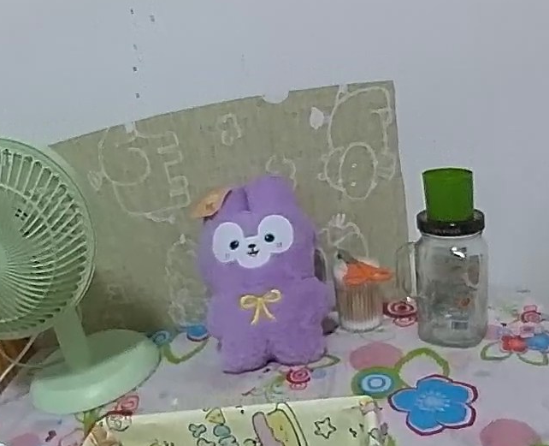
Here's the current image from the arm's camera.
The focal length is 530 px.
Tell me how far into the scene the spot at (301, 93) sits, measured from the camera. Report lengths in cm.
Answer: 63.1
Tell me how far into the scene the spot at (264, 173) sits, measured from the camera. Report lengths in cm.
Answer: 66.0
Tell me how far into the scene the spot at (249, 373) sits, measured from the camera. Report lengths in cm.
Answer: 56.2
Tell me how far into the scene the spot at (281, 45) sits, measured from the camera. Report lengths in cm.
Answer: 61.7
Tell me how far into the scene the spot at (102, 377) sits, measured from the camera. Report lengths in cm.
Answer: 57.1
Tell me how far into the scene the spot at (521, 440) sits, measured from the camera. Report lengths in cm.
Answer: 38.1
